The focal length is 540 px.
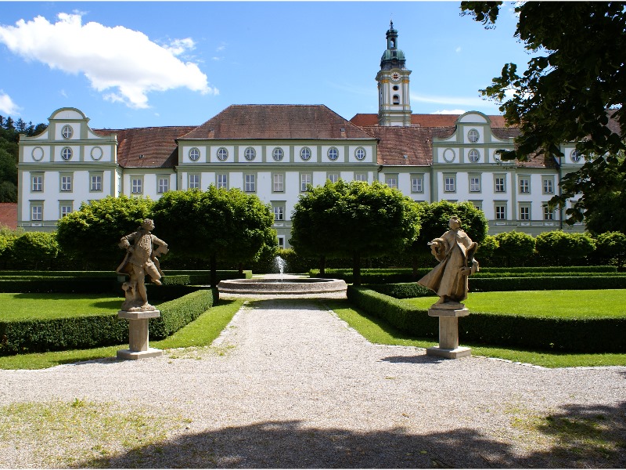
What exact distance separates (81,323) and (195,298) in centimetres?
498

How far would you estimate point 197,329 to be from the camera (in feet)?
42.6

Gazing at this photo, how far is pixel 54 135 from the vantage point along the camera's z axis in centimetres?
4546

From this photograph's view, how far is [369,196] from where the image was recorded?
828 inches

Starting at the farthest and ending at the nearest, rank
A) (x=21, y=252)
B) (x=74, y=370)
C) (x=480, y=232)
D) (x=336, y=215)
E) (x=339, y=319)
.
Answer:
(x=21, y=252), (x=480, y=232), (x=336, y=215), (x=339, y=319), (x=74, y=370)

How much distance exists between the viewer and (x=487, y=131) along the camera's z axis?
47620mm

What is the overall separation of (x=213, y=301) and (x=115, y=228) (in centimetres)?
728

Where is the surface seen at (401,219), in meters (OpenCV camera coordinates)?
(3.43, -0.60, 20.99)

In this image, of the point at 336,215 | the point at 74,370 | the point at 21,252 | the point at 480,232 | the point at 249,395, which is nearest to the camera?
the point at 249,395

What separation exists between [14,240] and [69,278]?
13.4 metres

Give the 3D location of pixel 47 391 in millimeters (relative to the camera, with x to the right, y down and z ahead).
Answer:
(-3574, 2100, 7157)

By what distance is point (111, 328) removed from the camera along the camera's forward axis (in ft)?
36.7

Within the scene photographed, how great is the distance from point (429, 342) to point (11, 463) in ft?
28.0

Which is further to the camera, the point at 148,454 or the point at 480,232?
the point at 480,232

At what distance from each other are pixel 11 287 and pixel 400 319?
19.5 metres

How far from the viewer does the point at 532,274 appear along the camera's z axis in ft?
90.6

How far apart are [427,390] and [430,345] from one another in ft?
12.9

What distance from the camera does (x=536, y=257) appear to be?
37.8m

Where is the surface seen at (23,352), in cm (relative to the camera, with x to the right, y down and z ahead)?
(-565, 230, 1039)

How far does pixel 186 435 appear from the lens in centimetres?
539

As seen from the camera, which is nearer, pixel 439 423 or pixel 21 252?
pixel 439 423

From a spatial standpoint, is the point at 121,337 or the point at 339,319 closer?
the point at 121,337

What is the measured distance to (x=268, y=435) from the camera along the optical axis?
540cm
